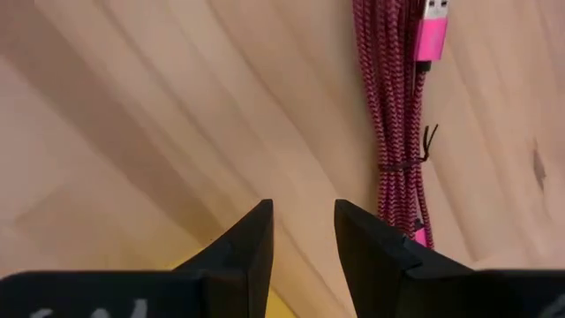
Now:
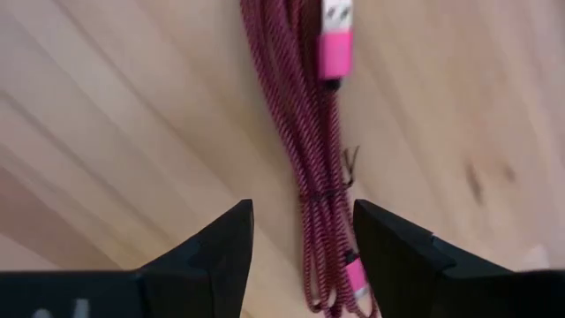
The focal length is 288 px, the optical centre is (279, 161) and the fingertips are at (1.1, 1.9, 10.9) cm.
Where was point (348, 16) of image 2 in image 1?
[446, 7]
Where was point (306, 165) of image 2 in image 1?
[389, 139]
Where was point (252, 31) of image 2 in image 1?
[359, 18]
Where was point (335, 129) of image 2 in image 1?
[418, 108]
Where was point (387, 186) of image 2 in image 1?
[457, 164]
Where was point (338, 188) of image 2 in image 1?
[415, 161]
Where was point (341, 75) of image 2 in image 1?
[432, 59]
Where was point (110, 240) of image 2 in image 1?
[212, 195]
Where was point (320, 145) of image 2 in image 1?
[406, 120]
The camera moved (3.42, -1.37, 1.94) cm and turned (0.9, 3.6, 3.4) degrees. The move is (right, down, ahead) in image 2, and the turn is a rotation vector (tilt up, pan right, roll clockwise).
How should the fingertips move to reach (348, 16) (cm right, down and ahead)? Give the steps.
Match in image 1: (446, 7)
Lens distortion: small
Corrected for the turn = (446, 7) rotated by (-0.9, -3.6, -3.4) degrees = (413, 9)
Disparity in x = 413 - 348 = 65 px
Pixels from centre = 413 - 279 = 134 px
Depth = (focal length * move right - pixels from centre * move ahead) / disparity = (288 * 3.42 - 134 * 1.94) / 65 = (984.96 - 259.96) / 65 = 725 / 65 = 11.2 cm
Right of the camera = (x - centre x) * depth / focal length = (348 - 279) * 11.2 / 288 = 2.7 cm
Down from the camera = (y - centre y) * depth / focal length = (16 - 161) * 11.2 / 288 = -5.6 cm
From the fingertips = (right, down, depth) - fingertips = (2.7, -5.6, 11.2) - (1.1, 1.9, 10.9) = (1.6, -7.5, 0.3) cm
Between the fingers? no
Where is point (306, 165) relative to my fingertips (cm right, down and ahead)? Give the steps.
Match in image 1: (389, 139)
Lens distortion: small
Corrected for the turn = (389, 139) rotated by (-0.9, -3.6, -3.4) degrees = (367, 138)
Disparity in x = 367 - 306 = 61 px
Pixels from centre = 367 - 279 = 88 px
Depth = (focal length * move right - pixels from centre * move ahead) / disparity = (288 * 3.42 - 88 * 1.94) / 61 = (984.96 - 170.72) / 61 = 814.24 / 61 = 13.3 cm
Right of the camera = (x - centre x) * depth / focal length = (306 - 279) * 13.3 / 288 = 1.2 cm
Down from the camera = (y - centre y) * depth / focal length = (165 - 161) * 13.3 / 288 = 0.2 cm
From the fingertips = (right, down, depth) - fingertips = (1.2, 0.2, 13.3) - (1.1, 1.9, 10.9) = (0.1, -1.7, 2.4) cm
Between the fingers? no
